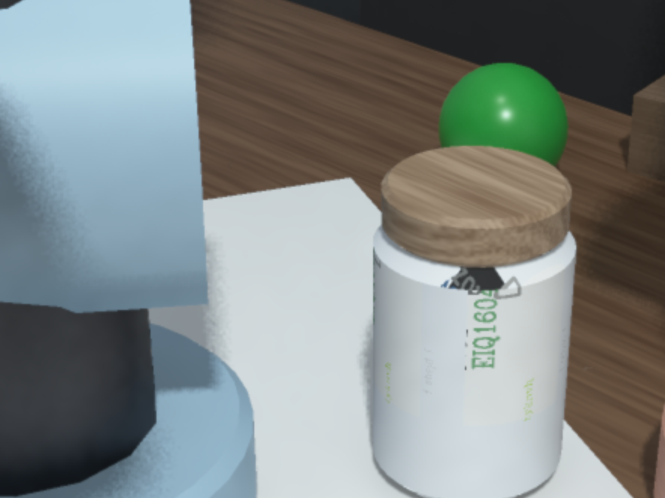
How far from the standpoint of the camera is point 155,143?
1.183 ft

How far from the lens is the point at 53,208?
362 millimetres

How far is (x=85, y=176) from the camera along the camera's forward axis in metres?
0.36

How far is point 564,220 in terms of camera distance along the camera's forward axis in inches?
16.93

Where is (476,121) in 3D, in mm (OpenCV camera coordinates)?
(61, -54, 636)

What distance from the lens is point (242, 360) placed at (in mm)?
542

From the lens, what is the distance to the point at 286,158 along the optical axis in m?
0.70

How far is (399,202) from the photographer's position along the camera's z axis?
0.43 metres

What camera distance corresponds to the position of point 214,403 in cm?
45.2

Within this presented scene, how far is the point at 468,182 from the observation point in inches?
17.23
